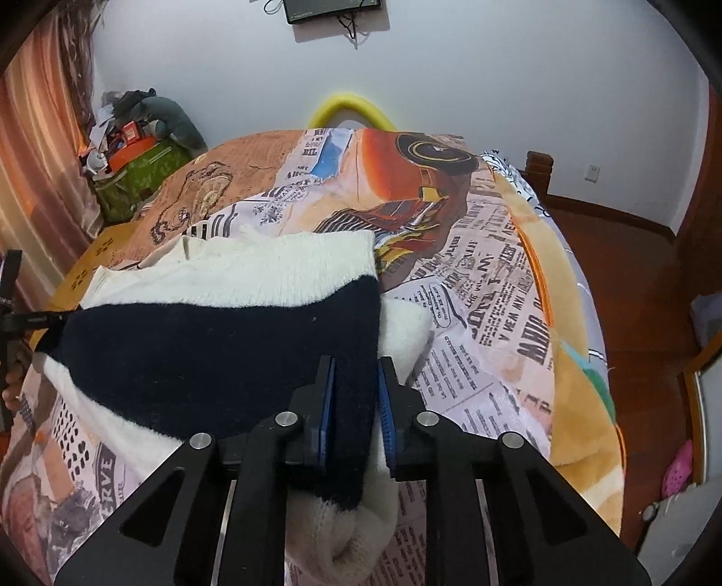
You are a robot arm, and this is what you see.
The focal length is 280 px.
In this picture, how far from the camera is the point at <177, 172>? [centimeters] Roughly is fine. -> Approximately 58cm.
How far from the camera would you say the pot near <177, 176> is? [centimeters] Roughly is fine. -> Not in the image.
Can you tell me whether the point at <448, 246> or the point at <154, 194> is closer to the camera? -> The point at <448, 246>.
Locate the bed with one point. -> <487, 289>
